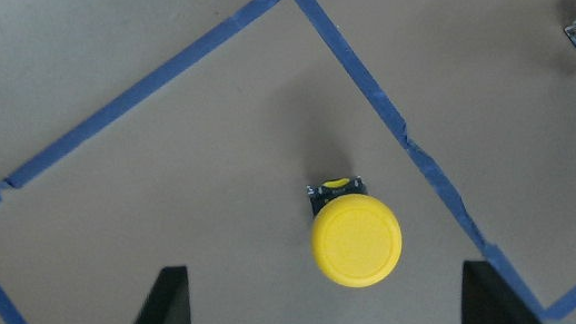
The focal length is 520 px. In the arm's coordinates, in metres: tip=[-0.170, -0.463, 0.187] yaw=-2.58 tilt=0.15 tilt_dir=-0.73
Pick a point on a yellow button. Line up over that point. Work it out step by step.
Yellow button: pixel (357, 237)
Where the gripper would land: (317, 217)
Offset right in the picture ≈ 0.020 m
Offset up in the picture ≈ -0.010 m
Picture right, in the arm's axes = (cos(yaw), sin(yaw)) = (cos(-2.58), sin(-2.58)) = (-0.846, -0.533)
Picture up, in the arm's axes = (-sin(yaw), cos(yaw)) = (0.533, -0.846)
Move = offset right × picture right + offset up × picture up = 0.020 × (-0.846, -0.533) + (-0.010) × (0.533, -0.846) = (-0.022, -0.002) m
Goal = tip + move = (-0.170, -0.463) + (-0.022, -0.002) = (-0.192, -0.465) m
Length of the move = √((-0.022)² + (-0.002)²) = 0.022 m
Lined up before moving (within 0.02 m)? 0.022 ≥ 0.02, so no
